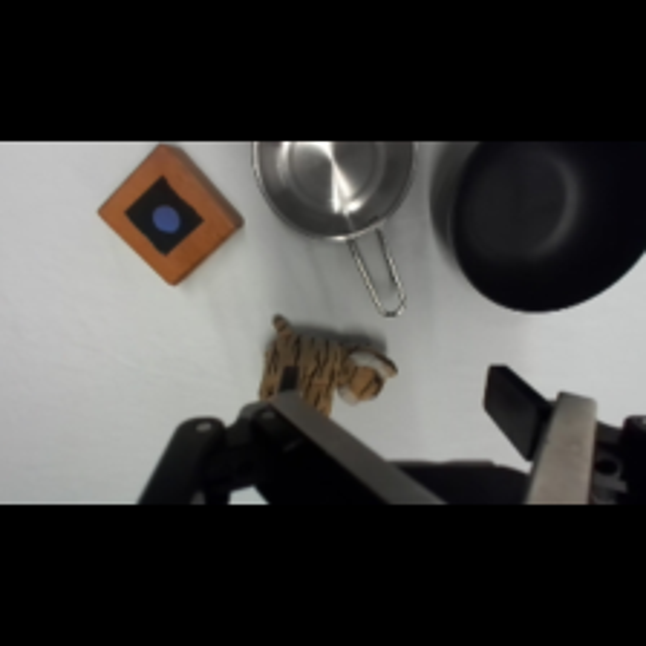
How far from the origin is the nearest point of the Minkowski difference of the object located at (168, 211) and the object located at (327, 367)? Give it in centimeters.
9.0 cm
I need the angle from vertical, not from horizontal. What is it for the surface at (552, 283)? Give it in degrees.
22°
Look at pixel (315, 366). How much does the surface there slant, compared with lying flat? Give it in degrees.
31°
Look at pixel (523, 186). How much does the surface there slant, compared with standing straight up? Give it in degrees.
88°
